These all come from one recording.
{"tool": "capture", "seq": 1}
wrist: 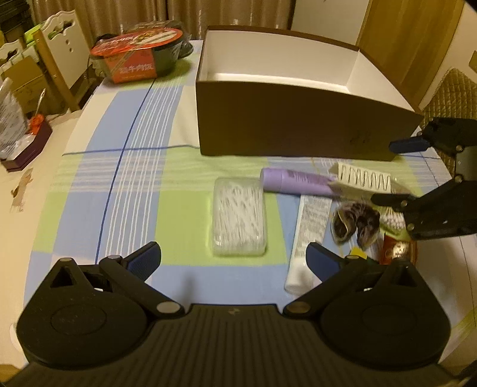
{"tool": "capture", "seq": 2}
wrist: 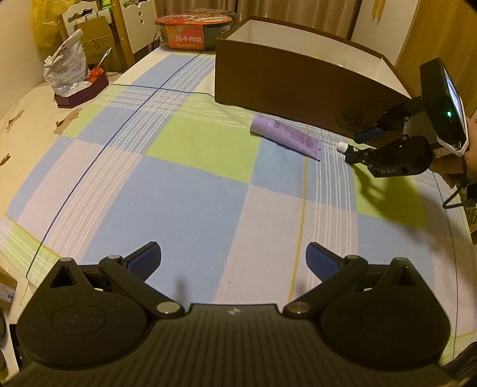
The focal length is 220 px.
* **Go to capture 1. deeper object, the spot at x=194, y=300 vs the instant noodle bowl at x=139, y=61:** the instant noodle bowl at x=139, y=61
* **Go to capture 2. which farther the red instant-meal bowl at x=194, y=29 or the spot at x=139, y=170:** the red instant-meal bowl at x=194, y=29
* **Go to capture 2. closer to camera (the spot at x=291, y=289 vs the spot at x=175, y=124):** the spot at x=291, y=289
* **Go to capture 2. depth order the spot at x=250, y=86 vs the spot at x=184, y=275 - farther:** the spot at x=250, y=86
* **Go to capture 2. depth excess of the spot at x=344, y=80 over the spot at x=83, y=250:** 67 millimeters
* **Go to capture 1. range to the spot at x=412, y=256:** 203 millimeters
